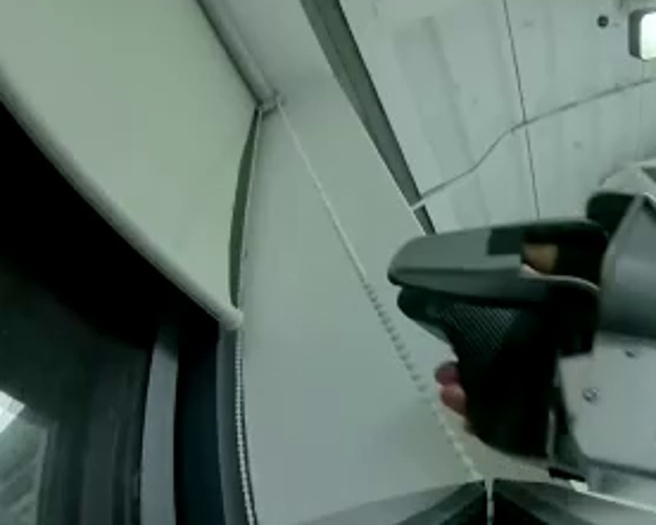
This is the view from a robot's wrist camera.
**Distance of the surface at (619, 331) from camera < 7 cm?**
no

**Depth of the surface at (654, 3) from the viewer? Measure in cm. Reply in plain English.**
The surface at (654, 3) sits about 104 cm away.

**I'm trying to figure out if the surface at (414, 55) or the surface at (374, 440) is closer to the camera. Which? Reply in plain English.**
The surface at (374, 440) sits closer.

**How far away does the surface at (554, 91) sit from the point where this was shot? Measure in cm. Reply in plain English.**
Roughly 135 cm.

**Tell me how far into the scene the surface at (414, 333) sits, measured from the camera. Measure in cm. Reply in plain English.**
Estimated at 30 cm.

